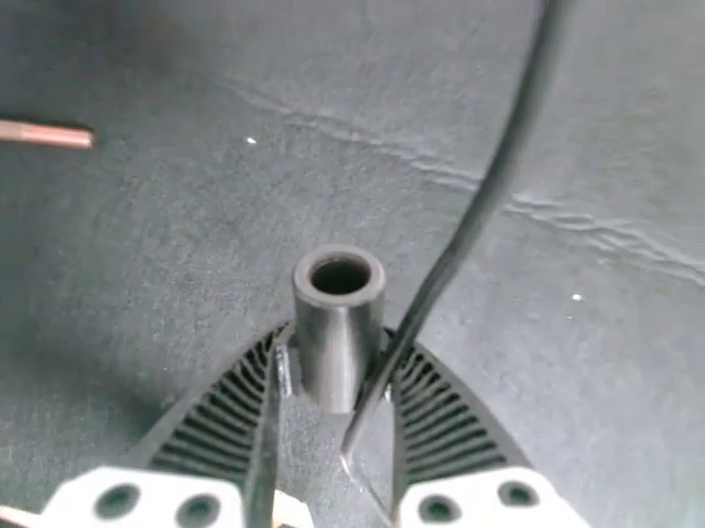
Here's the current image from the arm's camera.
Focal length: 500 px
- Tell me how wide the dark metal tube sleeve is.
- 1.9 cm
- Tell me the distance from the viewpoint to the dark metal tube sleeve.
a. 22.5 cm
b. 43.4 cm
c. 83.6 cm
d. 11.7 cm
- d
